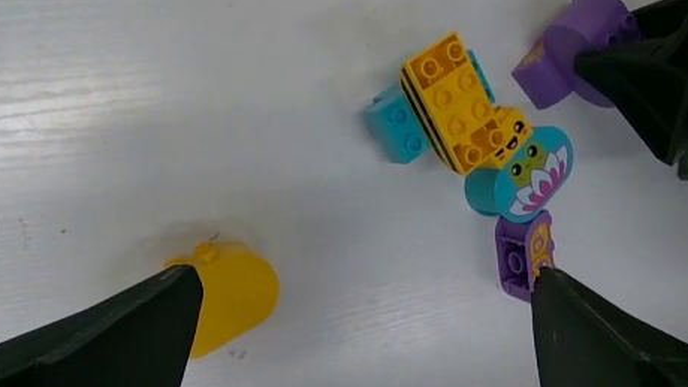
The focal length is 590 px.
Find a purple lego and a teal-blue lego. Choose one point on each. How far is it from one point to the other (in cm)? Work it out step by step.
Purple lego: at (522, 244), depth ≈ 34.7 cm
Teal-blue lego: at (394, 124), depth ≈ 29.2 cm
Difference in the image plane ≈ 9.9 cm
Depth difference = 34.7 - 29.2 = 5.5 cm
Straight-line distance = sqrt(difference in the image plane^2 + depth difference^2) = sqrt(9.9^2 + 5.5^2) = 11.3 cm
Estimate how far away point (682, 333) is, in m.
0.457
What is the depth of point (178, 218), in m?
0.292
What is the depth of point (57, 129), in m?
0.266
